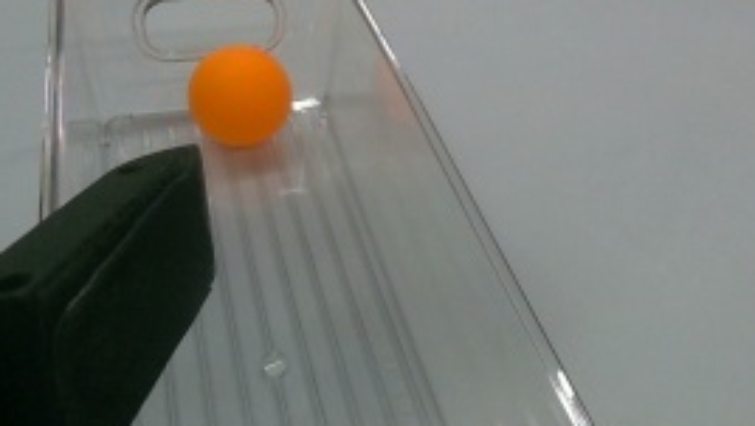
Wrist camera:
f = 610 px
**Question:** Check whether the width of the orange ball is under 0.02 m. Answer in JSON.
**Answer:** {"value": false}

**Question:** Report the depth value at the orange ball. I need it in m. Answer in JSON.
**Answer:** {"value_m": 0.229}

